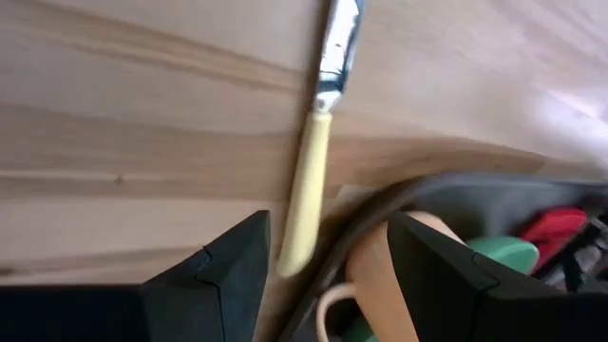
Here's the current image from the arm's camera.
With respect to the picture, does the shiny blade head down or up to reach the cream handle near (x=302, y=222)?
Answer: down
Lateral alignment with the cream handle: which direction should the gripper move?
Answer: left
